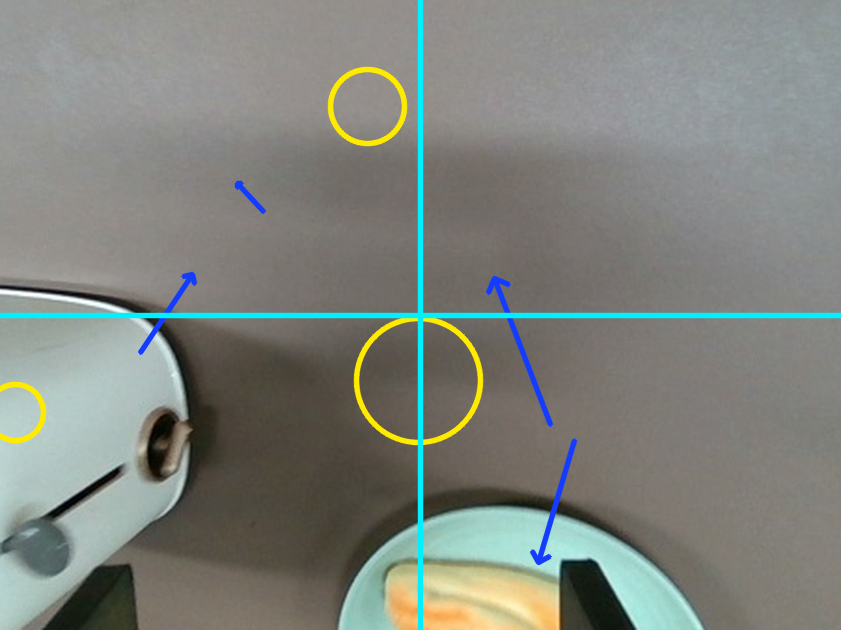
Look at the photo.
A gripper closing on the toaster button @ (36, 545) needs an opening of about 1.0 inches.
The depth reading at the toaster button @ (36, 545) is 11.0 inches.
